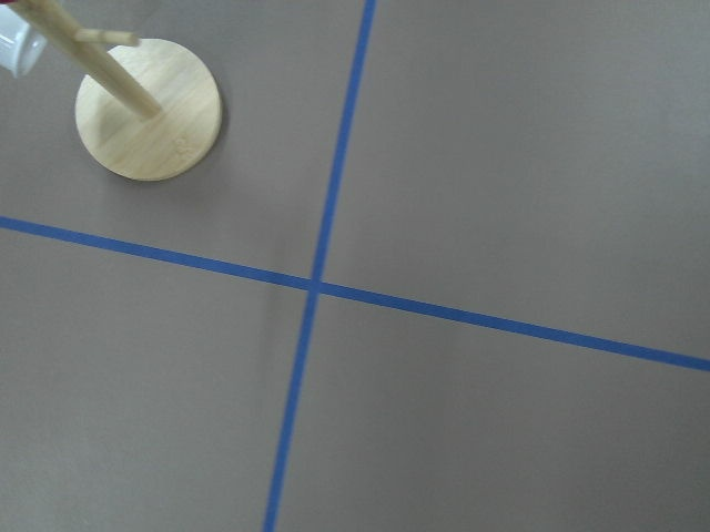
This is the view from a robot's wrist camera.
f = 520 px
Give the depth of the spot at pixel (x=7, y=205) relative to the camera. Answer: 17.9 in
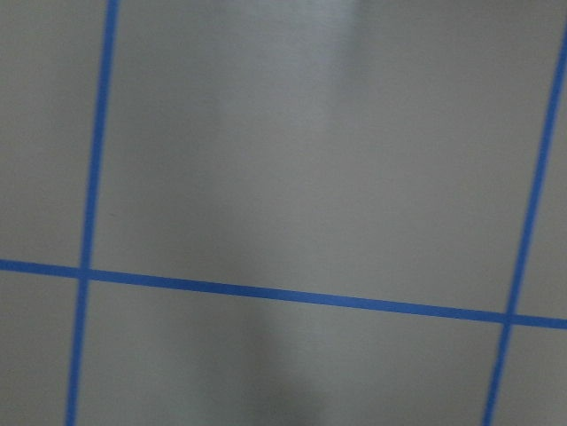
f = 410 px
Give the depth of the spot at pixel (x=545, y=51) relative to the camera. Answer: 14.4 in
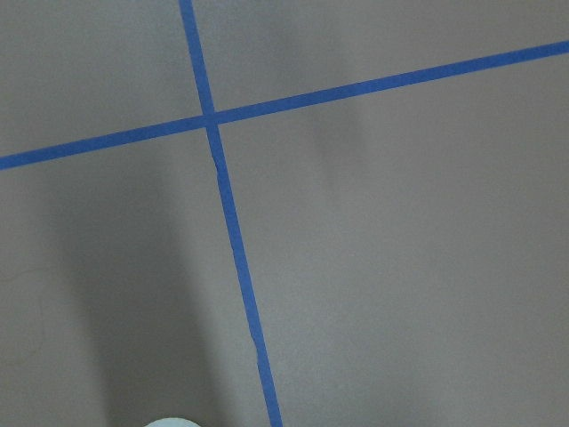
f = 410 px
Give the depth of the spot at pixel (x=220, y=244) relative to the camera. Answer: 13.6 in
